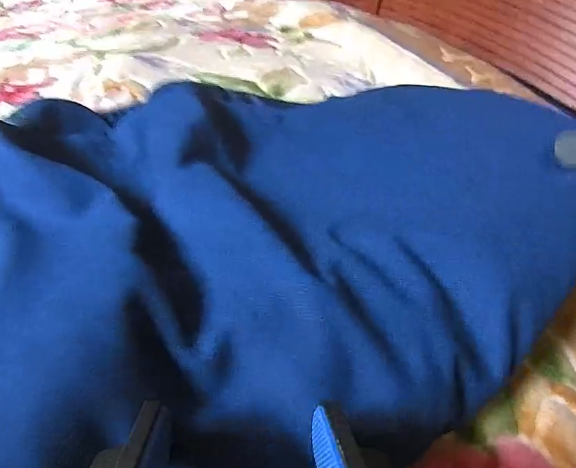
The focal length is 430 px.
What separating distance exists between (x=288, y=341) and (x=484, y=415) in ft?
0.32

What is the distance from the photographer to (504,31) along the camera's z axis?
0.77 m

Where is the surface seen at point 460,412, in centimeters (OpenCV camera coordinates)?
(7.1, 6.8, 15.3)

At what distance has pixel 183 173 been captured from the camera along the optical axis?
23.9cm

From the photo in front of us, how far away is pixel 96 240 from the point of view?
0.621ft

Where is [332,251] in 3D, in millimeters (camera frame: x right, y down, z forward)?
(20, 8, 193)

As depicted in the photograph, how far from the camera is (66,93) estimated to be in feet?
1.33

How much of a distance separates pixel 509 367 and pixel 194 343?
13.0 cm

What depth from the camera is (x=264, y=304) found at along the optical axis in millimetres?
166

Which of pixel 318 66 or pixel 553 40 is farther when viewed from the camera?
pixel 553 40

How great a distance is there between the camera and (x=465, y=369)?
0.503 ft

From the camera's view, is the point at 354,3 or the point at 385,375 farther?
the point at 354,3

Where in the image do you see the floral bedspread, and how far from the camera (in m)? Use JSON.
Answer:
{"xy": [113, 36], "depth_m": 0.604}

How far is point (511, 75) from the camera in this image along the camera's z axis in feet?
2.57

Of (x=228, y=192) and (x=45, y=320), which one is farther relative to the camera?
(x=228, y=192)

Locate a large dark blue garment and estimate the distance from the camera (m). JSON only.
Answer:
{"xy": [183, 273], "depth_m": 0.181}

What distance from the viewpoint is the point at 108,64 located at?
0.48 m

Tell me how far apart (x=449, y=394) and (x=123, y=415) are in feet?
0.39
